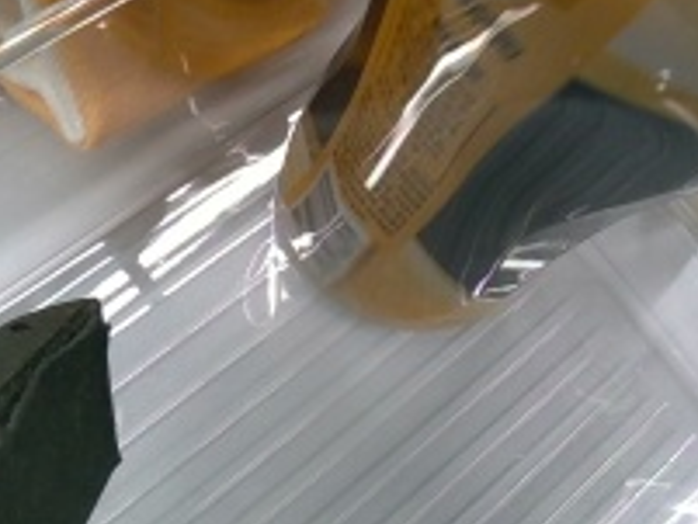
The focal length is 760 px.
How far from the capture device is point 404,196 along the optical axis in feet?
0.372

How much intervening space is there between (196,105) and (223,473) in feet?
0.272

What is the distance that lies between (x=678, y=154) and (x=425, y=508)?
0.117m

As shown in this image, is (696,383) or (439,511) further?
(696,383)

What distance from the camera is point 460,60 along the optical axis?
7.5cm

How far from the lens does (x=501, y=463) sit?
0.559ft

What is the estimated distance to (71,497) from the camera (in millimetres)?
82

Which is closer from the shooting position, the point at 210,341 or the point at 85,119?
the point at 85,119

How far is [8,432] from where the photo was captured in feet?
0.227

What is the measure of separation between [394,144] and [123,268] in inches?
3.19

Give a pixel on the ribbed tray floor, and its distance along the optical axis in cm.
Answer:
(373, 515), 16.2 cm

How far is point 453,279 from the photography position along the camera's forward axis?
0.131 metres

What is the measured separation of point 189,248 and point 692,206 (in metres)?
0.120

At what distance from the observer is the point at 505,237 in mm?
108

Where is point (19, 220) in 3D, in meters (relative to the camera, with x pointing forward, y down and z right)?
(0.161, -0.009, -0.071)

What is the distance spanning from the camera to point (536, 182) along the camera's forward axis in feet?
0.281

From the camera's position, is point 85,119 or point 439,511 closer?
point 85,119

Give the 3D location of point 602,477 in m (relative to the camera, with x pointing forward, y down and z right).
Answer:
(0.175, 0.050, 0.059)
